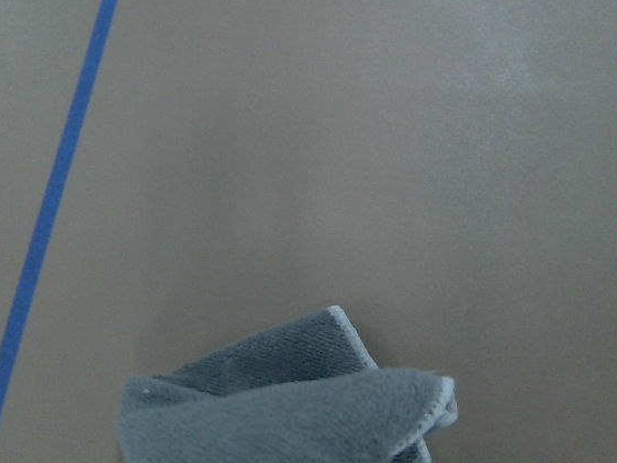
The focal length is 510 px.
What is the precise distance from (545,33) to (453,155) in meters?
0.090

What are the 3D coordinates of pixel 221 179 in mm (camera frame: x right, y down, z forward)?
(-45, -27, 270)

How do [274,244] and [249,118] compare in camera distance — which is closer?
[274,244]

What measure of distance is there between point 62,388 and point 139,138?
13.2 cm

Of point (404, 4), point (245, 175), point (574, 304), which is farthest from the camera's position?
point (404, 4)

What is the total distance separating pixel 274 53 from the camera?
0.288 metres

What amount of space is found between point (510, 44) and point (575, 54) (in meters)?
0.034

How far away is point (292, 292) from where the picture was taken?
0.250 meters

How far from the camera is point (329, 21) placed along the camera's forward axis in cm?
29.1

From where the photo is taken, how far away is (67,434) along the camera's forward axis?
241 mm

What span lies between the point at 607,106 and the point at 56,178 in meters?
0.294

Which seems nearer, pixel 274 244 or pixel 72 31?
pixel 274 244

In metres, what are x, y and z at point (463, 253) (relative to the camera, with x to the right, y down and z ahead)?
(0.075, 0.011, 0.249)

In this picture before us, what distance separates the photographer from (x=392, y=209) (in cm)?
25.8

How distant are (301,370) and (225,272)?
6.1 cm

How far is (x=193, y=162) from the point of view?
27.4cm

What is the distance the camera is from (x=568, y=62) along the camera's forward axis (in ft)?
0.892

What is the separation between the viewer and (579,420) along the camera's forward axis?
0.225 meters

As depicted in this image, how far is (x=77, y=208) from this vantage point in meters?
0.272

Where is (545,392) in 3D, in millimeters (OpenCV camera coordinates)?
(106, 72, 229)

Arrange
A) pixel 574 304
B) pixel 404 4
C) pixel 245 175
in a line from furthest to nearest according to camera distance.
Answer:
pixel 404 4
pixel 245 175
pixel 574 304

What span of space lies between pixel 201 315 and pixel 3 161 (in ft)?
0.471

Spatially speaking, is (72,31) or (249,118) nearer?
(249,118)
